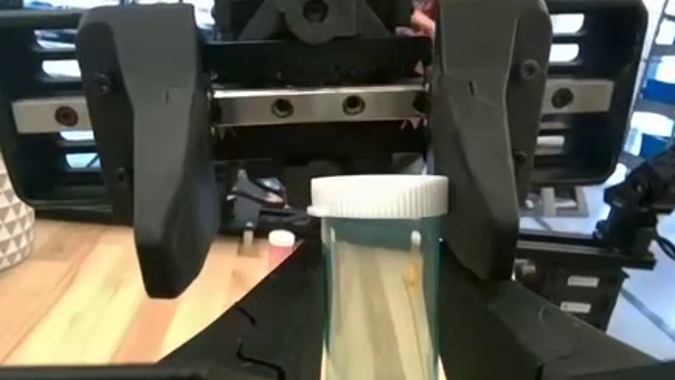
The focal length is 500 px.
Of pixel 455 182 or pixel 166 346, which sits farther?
pixel 166 346

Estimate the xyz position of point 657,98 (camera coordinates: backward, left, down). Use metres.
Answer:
(-3.847, -2.442, -0.701)

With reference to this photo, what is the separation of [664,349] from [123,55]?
251.3 cm

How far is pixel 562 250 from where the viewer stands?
727 millimetres

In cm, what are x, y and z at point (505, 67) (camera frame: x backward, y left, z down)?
(-11.9, -4.0, -2.9)

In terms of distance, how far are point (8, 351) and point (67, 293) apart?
9.1 cm

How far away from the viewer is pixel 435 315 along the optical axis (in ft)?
0.31

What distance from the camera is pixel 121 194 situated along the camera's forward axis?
136 millimetres

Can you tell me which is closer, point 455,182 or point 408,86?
point 455,182

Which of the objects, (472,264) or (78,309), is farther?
(78,309)

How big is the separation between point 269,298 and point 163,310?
45.0 centimetres

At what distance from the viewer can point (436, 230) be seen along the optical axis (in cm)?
9.5

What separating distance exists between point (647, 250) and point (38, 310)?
2.593 feet

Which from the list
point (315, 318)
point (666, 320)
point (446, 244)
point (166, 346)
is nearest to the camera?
point (315, 318)

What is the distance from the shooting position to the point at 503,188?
90 mm

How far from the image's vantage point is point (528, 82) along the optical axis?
12.4 centimetres

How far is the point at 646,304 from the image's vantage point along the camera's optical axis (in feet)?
7.95

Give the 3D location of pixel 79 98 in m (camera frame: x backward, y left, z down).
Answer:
(-0.138, 0.072, -0.026)

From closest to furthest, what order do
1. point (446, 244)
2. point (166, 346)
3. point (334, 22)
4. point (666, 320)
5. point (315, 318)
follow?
point (315, 318) < point (446, 244) < point (334, 22) < point (166, 346) < point (666, 320)

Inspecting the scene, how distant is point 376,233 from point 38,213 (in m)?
0.67

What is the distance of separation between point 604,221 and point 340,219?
2.641 ft

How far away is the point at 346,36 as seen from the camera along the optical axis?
144 mm

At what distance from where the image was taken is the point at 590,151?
0.518 ft
